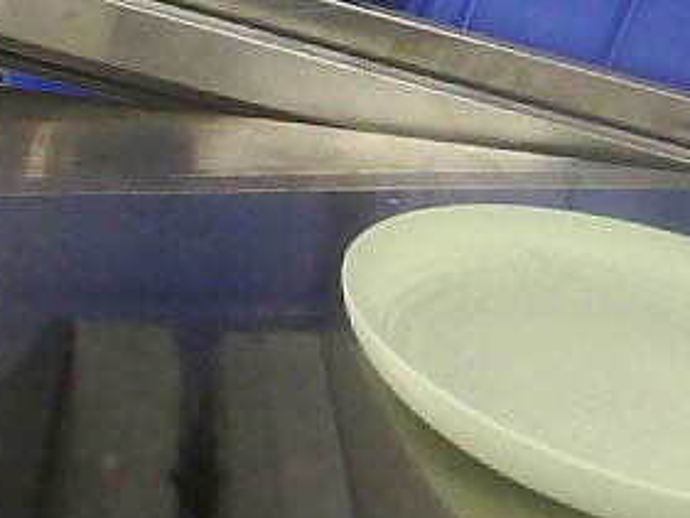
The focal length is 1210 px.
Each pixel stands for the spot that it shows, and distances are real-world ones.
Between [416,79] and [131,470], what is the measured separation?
0.665 m

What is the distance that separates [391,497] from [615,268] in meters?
0.457

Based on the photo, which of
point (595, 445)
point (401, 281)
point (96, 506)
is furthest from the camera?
point (401, 281)

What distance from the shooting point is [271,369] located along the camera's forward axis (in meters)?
0.100

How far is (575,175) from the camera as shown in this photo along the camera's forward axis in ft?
2.318

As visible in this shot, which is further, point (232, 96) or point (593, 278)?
point (232, 96)

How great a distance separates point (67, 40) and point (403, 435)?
38.1 centimetres

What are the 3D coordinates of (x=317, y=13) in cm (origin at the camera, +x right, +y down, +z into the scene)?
(-1.5, -15.0, 73.8)

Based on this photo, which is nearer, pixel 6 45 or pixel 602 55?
pixel 6 45

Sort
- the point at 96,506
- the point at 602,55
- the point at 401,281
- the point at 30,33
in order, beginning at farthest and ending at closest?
the point at 602,55, the point at 30,33, the point at 401,281, the point at 96,506

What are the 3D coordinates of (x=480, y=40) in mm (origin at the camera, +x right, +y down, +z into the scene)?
(84, -136, 761)

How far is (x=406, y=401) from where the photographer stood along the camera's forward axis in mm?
392

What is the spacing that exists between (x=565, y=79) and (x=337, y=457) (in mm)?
709

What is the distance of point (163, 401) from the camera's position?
0.097 metres

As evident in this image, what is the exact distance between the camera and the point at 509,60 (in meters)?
0.764

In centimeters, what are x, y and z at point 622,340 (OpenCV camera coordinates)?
(10.2, 2.9, 48.2)

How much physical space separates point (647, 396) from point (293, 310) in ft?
0.407

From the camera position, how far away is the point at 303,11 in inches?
28.98

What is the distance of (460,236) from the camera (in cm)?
51.2

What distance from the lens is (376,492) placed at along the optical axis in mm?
88

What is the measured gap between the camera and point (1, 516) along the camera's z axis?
0.078 meters

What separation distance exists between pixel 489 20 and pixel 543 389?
40.9 centimetres

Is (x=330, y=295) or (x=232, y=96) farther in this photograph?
(x=232, y=96)
